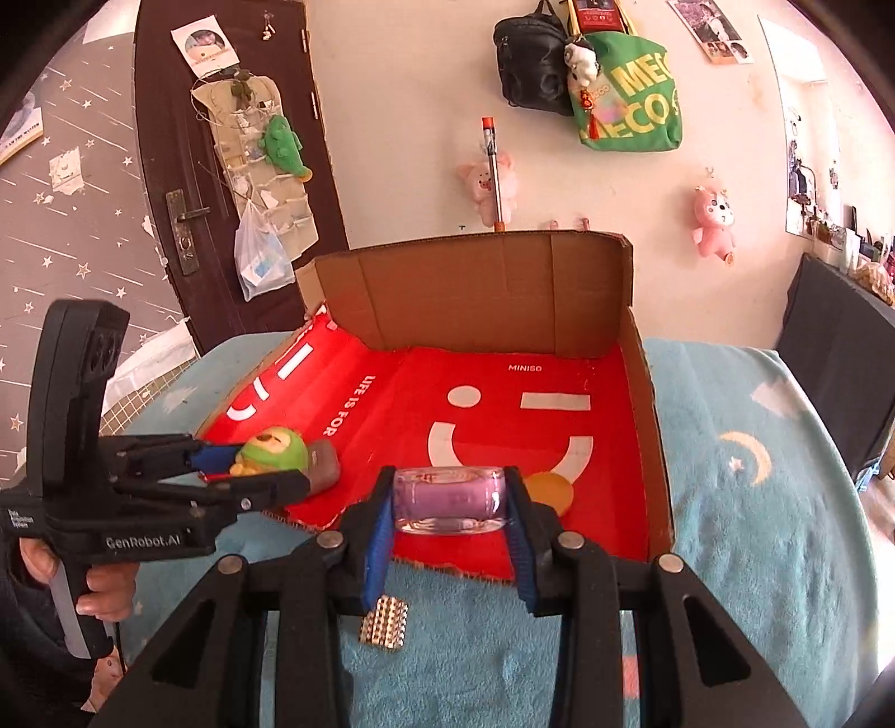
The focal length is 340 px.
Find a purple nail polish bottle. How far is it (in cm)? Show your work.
Position in the image: (442, 502)
Edges: (449, 467), (449, 534)
Span in the image = 534 - 467 = 67 px
Physical span ≈ 2.3 cm
Distance from the camera = focal length * physical span / span in the image = 340 * 2.3 / 67 = 11.7 cm
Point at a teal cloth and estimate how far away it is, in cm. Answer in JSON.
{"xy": [467, 633], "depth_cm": 16.1}
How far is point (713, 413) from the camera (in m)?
0.26
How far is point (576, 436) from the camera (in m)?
0.27
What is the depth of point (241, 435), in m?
0.29
